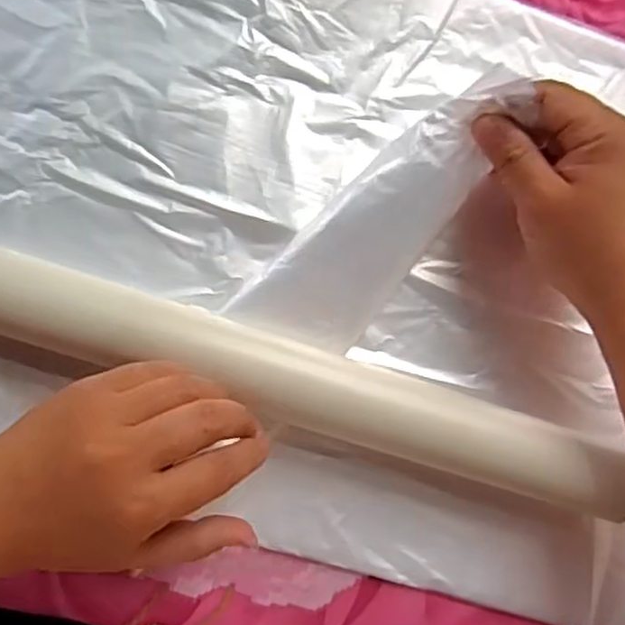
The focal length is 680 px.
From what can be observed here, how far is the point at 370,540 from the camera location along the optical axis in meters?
0.351

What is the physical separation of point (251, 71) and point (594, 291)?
0.196m

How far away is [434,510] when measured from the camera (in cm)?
36.2

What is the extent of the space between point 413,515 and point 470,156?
0.608 feet

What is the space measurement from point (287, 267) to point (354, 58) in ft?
0.370

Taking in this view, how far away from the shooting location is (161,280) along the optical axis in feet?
1.128

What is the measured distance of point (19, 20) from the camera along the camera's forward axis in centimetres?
33.7

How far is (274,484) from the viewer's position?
1.136 feet

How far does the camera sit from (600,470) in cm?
33.0

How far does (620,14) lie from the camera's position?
1.266 ft

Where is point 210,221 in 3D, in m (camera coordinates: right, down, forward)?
(-0.053, -0.043, 0.349)

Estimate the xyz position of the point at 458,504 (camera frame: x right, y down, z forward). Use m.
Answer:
(0.078, 0.107, 0.366)

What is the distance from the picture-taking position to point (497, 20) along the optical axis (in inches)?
14.64

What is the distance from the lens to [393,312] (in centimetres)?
35.9

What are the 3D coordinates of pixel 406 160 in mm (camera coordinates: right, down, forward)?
(43, -69, 334)
